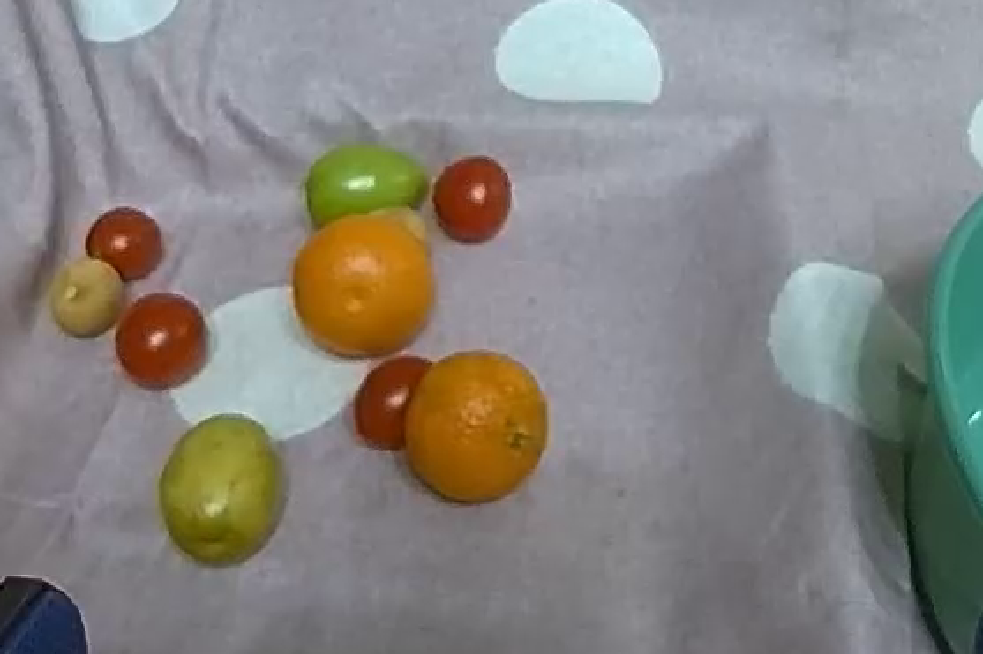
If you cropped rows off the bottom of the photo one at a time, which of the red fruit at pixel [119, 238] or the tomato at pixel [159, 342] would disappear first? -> the tomato
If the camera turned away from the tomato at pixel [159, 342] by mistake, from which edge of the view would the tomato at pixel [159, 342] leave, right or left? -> left
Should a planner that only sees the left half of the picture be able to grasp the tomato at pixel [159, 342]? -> yes
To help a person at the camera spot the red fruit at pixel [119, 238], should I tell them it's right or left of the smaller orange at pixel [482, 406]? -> left
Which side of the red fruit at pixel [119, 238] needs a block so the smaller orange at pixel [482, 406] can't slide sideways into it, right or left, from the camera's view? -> right
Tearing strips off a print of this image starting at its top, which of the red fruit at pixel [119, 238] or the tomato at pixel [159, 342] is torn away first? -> the red fruit
